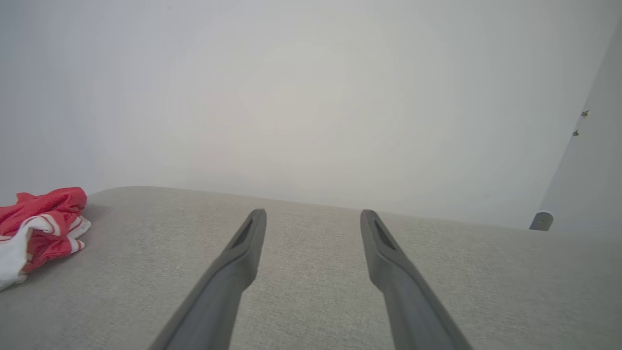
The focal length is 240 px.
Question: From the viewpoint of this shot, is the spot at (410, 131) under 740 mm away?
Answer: yep

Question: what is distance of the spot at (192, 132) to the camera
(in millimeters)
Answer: around 608 mm

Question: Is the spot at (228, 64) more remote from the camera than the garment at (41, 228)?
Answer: yep

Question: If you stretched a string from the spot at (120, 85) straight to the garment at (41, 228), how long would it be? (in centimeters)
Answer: around 46.6 cm

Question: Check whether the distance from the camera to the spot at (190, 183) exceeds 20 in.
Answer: yep

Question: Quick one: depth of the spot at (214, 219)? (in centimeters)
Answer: around 37.0 cm

